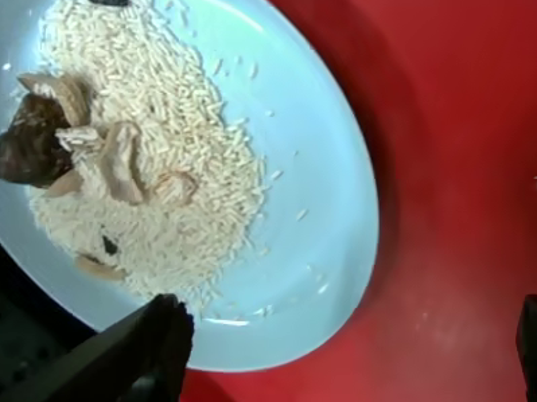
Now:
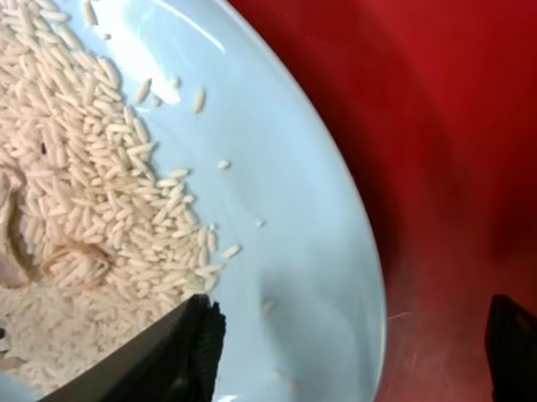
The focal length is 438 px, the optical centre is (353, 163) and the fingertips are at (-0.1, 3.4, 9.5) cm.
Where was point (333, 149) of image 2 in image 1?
[341, 97]
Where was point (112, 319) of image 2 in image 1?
[194, 230]
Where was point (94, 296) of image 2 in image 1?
[184, 211]
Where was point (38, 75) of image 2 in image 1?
[149, 60]
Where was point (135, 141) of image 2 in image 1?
[211, 101]
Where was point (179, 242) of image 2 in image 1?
[241, 169]
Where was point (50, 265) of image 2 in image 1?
[156, 188]
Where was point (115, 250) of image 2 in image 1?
[198, 176]
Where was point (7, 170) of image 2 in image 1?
[128, 124]
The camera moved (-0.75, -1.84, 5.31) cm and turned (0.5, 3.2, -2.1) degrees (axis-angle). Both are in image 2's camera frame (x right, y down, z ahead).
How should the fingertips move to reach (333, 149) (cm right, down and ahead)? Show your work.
In image 1: (341, 97)
Lens distortion: small
Without the rotation = (341, 97) rotated by (-0.5, -3.2, 2.1) degrees = (319, 100)
Shift in y = 100 - 149 = -49 px
Pixels from centre = 100 - 163 = -63 px
Depth = (focal length · move down - pixels from centre · move ahead) / shift = (438 · (-1.84) - (-63) · 5.31) / (-49) = (-805.92 - (-334.53)) / (-49) = -471.39 / (-49) = 9.6 cm
Right of the camera = (x - centre x) · depth / focal length = (333 - 353) · 9.6 / 438 = -0.4 cm
Down from the camera = (y - centre y) · depth / focal length = (149 - 163) · 9.6 / 438 = -0.3 cm
Offset = (right, down, depth) - fingertips = (-0.4, -0.3, 9.6) - (-0.1, 3.4, 9.5) = (-0.3, -3.7, 0.1) cm
Is that point where the fingertips would close? no
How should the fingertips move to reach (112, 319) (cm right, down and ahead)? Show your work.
In image 1: (194, 230)
Lens distortion: small
Without the rotation = (194, 230) rotated by (-0.5, -3.2, 2.1) degrees = (163, 229)
Shift in y = 229 - 319 = -90 px
Pixels from centre = 229 - 163 = 66 px
Depth = (focal length · move down - pixels from centre · move ahead) / shift = (438 · (-1.84) - 66 · 5.31) / (-90) = (-805.92 - 350.46) / (-90) = -1156.38 / (-90) = 12.8 cm
Right of the camera = (x - centre x) · depth / focal length = (112 - 353) · 12.8 / 438 = -7.0 cm
Down from the camera = (y - centre y) · depth / focal length = (319 - 163) · 12.8 / 438 = 4.6 cm
Offset = (right, down, depth) - fingertips = (-7.0, 4.6, 12.8) - (-0.1, 3.4, 9.5) = (-6.9, 1.2, 3.3) cm
Is that point where the fingertips would close? no
